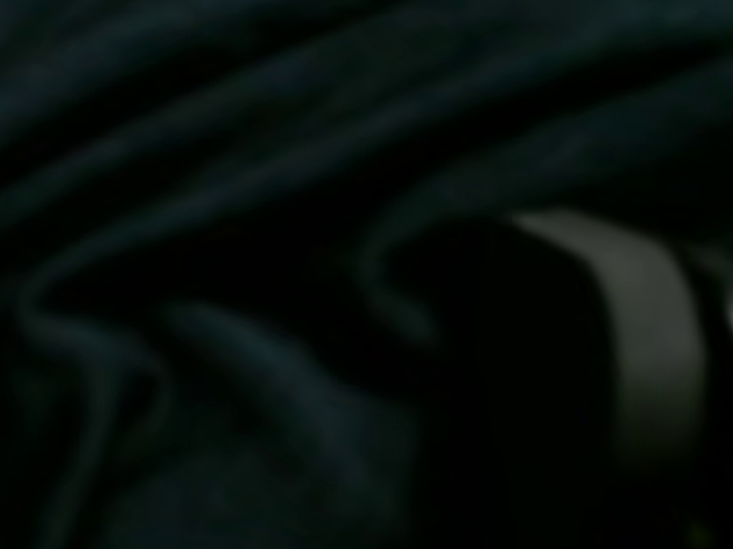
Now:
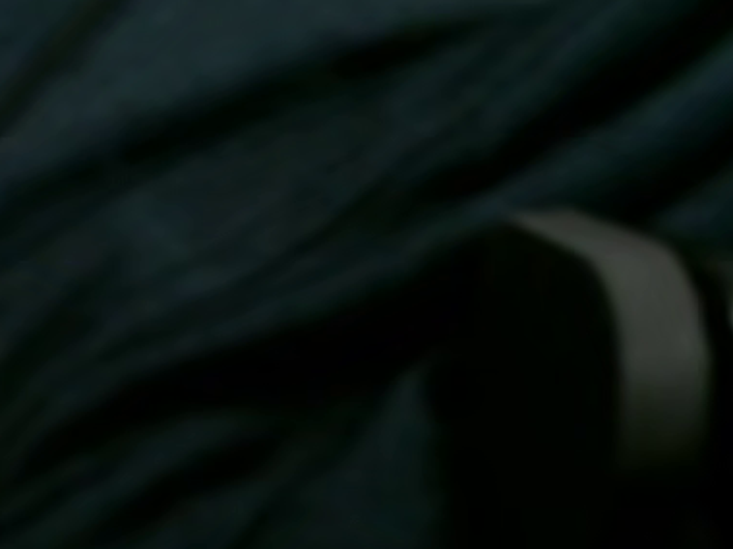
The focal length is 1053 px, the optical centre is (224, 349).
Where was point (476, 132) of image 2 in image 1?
moved
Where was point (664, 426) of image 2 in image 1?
on the gripper
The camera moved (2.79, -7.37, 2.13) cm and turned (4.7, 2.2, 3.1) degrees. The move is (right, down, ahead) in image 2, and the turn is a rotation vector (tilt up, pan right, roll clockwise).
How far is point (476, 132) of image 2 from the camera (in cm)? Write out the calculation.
Match in image 1: it moved, so can't triangulate
Estimated depth ≈ 12.5 cm
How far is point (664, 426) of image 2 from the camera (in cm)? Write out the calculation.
Match in image 1: it moves with the camera, so can't triangulate
Estimated depth ≈ 7.7 cm
